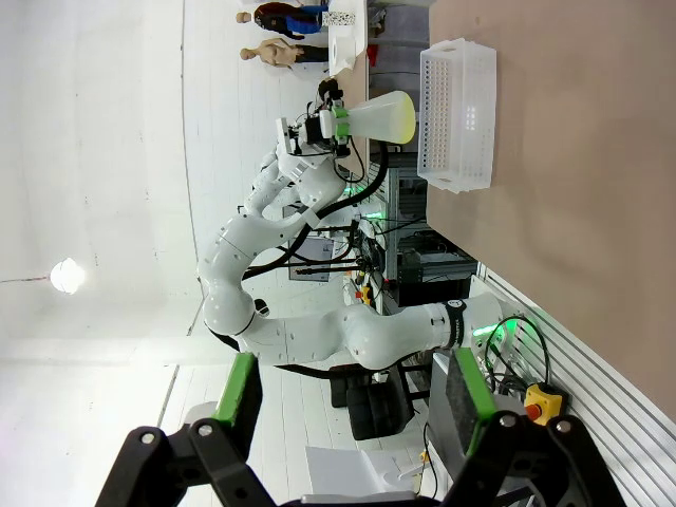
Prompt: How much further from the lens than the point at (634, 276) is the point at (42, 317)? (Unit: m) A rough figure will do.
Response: 3.3 m.

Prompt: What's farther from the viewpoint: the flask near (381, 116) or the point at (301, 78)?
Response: The point at (301, 78).

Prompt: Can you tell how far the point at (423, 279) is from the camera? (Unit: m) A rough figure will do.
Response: 2.1 m.

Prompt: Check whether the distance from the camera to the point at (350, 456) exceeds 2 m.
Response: No.

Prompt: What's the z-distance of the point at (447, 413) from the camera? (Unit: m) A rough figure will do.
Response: 1.1 m.

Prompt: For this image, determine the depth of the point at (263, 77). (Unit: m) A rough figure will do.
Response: 4.0 m.

